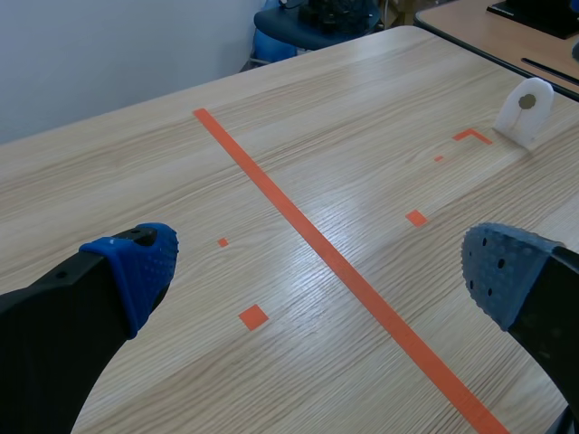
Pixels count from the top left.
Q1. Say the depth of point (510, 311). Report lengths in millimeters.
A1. 90 millimeters

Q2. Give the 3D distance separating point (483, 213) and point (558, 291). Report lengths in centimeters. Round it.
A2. 37 centimeters

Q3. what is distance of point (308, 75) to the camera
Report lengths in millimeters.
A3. 595 millimeters

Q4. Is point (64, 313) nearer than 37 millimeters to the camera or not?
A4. No

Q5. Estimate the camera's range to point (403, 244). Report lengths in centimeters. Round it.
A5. 38 centimeters

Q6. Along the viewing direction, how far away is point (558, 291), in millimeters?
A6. 77 millimeters

